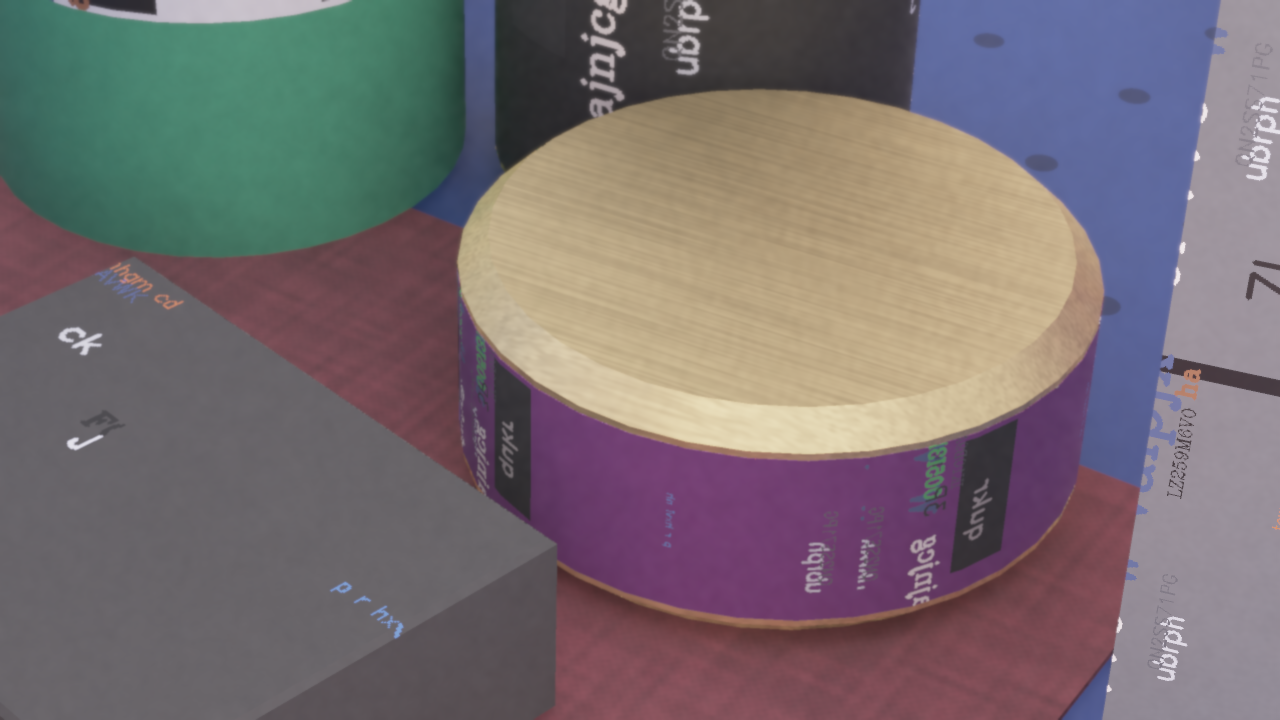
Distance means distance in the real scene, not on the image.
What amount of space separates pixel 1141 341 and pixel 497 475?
0.351 ft

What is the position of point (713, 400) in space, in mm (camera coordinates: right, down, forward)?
(9, 5, 331)

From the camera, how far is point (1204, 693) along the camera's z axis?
23.8cm

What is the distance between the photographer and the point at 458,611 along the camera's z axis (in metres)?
0.31

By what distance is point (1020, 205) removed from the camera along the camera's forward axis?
0.37 meters

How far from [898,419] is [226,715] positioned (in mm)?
89

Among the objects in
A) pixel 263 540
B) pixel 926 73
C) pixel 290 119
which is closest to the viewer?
pixel 263 540

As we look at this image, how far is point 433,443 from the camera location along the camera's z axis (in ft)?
1.25

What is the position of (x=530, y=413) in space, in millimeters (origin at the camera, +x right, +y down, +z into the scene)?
(-14, 7, 344)

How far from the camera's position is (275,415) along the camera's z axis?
34.0 centimetres

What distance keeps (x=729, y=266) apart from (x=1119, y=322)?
3.26 inches

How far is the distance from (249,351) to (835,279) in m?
0.07

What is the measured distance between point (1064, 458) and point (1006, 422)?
0.070 ft

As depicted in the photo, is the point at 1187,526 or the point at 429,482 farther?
the point at 429,482

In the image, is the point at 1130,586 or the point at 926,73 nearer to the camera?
the point at 1130,586

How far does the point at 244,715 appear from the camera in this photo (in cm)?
29.6

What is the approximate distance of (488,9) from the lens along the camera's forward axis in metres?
0.49

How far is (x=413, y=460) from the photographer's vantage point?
1.093 ft

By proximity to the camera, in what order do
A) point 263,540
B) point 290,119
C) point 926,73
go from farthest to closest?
point 926,73 > point 290,119 > point 263,540

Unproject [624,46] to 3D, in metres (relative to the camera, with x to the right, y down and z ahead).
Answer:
(-0.002, -0.045, 0.399)

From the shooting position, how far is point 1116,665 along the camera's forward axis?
0.787ft

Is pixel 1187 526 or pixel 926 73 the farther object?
pixel 926 73

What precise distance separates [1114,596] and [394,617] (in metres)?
0.10
